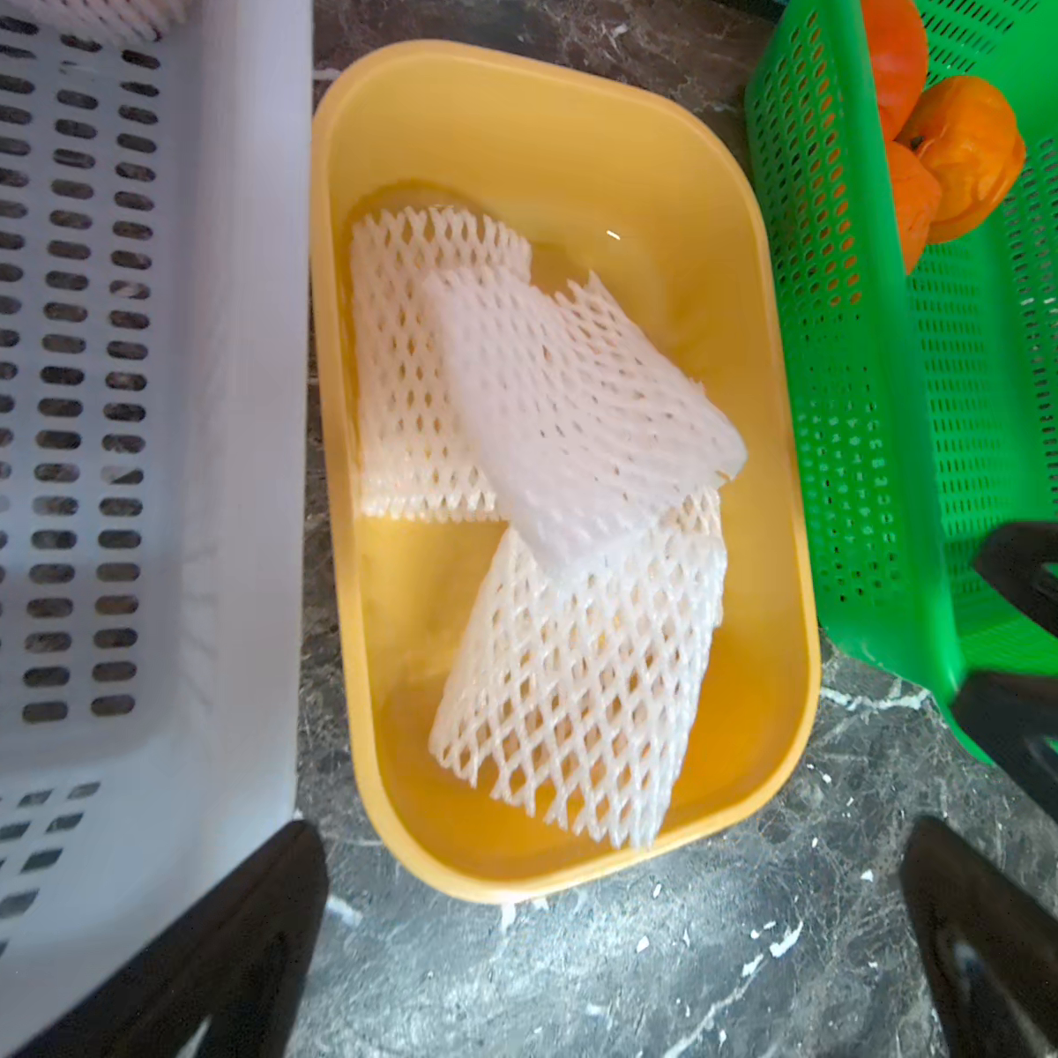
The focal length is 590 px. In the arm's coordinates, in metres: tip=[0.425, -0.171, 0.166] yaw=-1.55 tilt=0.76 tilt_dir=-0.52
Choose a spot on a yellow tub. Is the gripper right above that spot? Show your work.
Yellow tub: at (509, 91)
Where the gripper would land: (466, 739)
Offset right in the picture ≈ 0.003 m
Offset up in the picture ≈ 0.200 m
Picture right, in the arm's axes = (cos(yaw), sin(yaw)) = (cos(-1.55), sin(-1.55)) = (0.021, -1.000)
Picture up, in the arm's axes = (-sin(yaw), cos(yaw)) = (1.000, 0.021)
Move = offset right × picture right + offset up × picture up = 0.003 × (0.021, -1.000) + 0.200 × (1.000, 0.021) = (0.200, 0.001) m
Target = tip + move = (0.425, -0.171) + (0.200, 0.001) = (0.625, -0.170) m
Distance to move = √(0.200² + 0.001²) = 0.200 m
Lined up (within 0.02 m)? 0.200 ≥ 0.02, so no
